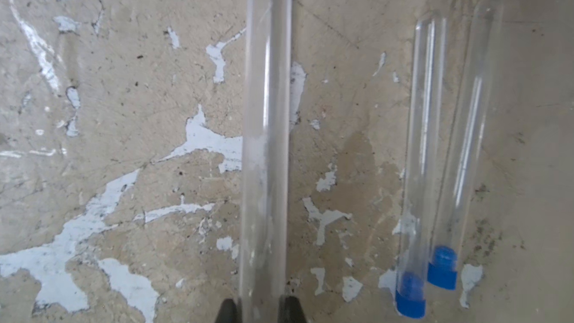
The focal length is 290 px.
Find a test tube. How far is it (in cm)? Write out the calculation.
Location: (475, 87)
Edges: (439, 286), (491, 0)
Size in pixels = sqrt((491 - 439)**2 + (286 - 0)**2) = 291 px
True size ~ 16.4 cm
Depth = focal length * true size / size in pixels = 290 * 16.4 / 291 = 16.3 cm
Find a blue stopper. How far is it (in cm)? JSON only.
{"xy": [443, 265], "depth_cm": 17.3}
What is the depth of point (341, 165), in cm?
15.6
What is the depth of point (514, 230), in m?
0.21
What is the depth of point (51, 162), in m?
0.11
